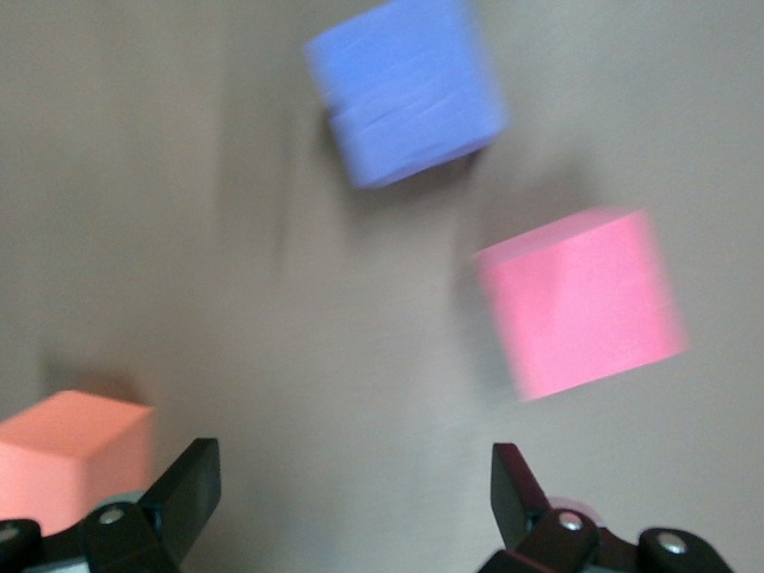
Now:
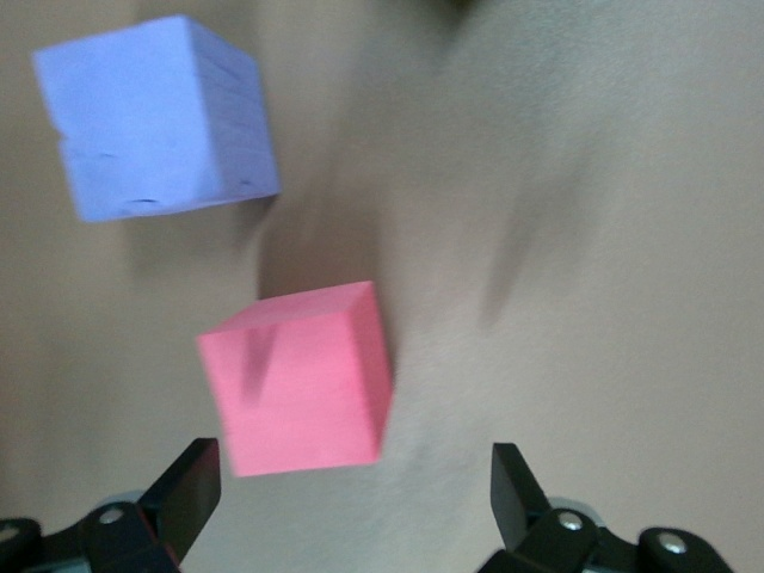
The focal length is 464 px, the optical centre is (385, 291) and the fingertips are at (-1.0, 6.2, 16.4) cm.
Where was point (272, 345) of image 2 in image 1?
[561, 266]
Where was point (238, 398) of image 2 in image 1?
[533, 318]
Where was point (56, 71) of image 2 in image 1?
[340, 46]
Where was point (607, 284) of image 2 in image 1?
out of view
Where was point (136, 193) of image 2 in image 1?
[422, 143]
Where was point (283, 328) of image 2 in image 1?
[570, 249]
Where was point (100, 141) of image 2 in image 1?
[381, 104]
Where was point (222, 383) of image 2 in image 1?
[517, 307]
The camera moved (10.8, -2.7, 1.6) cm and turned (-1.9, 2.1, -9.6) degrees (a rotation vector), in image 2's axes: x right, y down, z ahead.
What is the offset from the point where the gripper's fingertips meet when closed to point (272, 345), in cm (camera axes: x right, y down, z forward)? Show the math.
Same point in image 1: (561, 266)
Lens distortion: small
Corrected for the turn = (561, 266) rotated by (1.9, -2.1, 9.6) degrees = (545, 279)
Parallax in x = 545 - 272 = 273 px
Pixels from centre = 545 - 385 = 160 px
Depth = (focal length * move right - pixels from centre * move ahead) / parallax = (464 * 10.8 - 160 * 1.6) / 273 = (5011.2 - 256) / 273 = 4755.2 / 273 = 17.4 cm
Right of the camera = (x - centre x) * depth / focal length = (272 - 385) * 17.4 / 464 = -4.2 cm
Down from the camera = (y - centre y) * depth / focal length = (345 - 291) * 17.4 / 464 = 2.0 cm
From the fingertips = (right, down, depth) - fingertips = (-4.2, 2.0, 17.4) - (-1.0, 6.2, 16.4) = (-3.2, -4.2, 1.0) cm
Between the fingers? no
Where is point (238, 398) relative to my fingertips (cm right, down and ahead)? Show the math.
Same point in image 1: (533, 318)
Lens distortion: small
Corrected for the turn = (533, 318) rotated by (1.9, -2.1, 9.6) degrees = (509, 325)
Parallax in x = 509 - 238 = 271 px
Pixels from centre = 509 - 385 = 124 px
Depth = (focal length * move right - pixels from centre * move ahead) / parallax = (464 * 10.8 - 124 * 1.6) / 271 = (5011.2 - 198.4) / 271 = 4812.8 / 271 = 17.8 cm
Right of the camera = (x - centre x) * depth / focal length = (238 - 385) * 17.8 / 464 = -5.6 cm
Down from the camera = (y - centre y) * depth / focal length = (398 - 291) * 17.8 / 464 = 4.1 cm
From the fingertips = (right, down, depth) - fingertips = (-5.6, 4.1, 17.8) - (-1.0, 6.2, 16.4) = (-4.6, -2.1, 1.4) cm
Between the fingers? no
